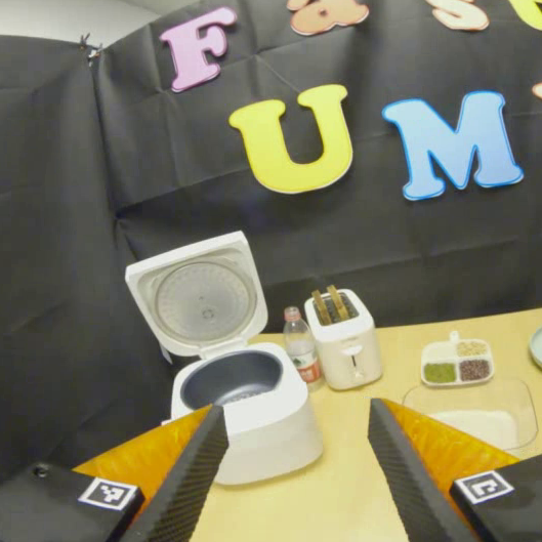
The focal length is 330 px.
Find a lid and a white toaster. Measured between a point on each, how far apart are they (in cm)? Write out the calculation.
Lid: at (196, 291), depth ≈ 64.3 cm
White toaster: at (346, 339), depth ≈ 65.4 cm
Gap in the image plane ≈ 32.9 cm
Depth gap = 65.4 − 64.3 = 1.1 cm
Total distance = √(gap in the image plane² + depth gap²) = √(32.9² + 1.1²) = 32.9 cm
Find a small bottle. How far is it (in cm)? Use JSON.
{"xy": [301, 347], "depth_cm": 69.0}
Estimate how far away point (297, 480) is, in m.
0.46
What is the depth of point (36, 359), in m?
0.68
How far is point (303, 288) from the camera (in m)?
1.03
